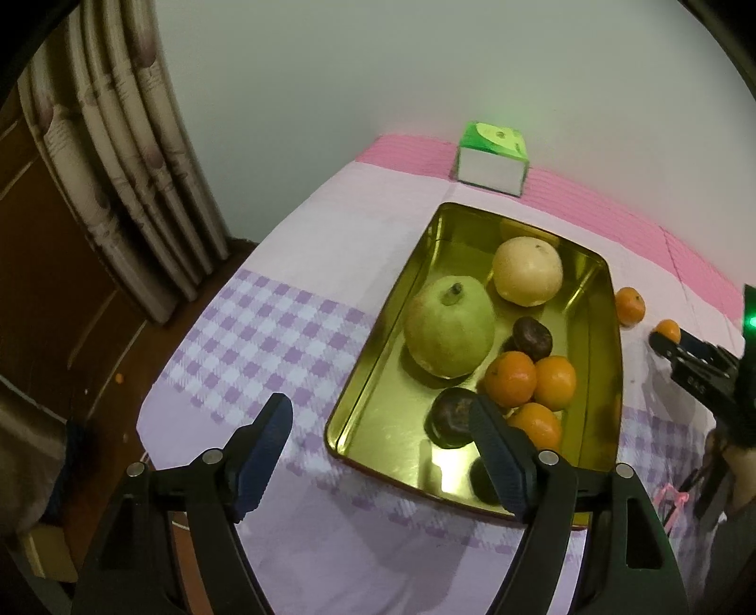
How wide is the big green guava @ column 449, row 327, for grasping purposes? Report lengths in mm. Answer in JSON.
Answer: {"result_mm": 60}
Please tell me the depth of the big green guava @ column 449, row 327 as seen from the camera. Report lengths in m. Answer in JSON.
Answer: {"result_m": 0.163}
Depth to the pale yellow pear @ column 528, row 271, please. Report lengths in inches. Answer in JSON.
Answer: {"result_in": 8.3}
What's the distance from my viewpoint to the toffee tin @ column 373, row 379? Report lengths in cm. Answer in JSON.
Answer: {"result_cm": 20.7}
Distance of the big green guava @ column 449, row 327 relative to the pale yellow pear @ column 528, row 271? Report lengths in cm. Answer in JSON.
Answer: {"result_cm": 10.4}
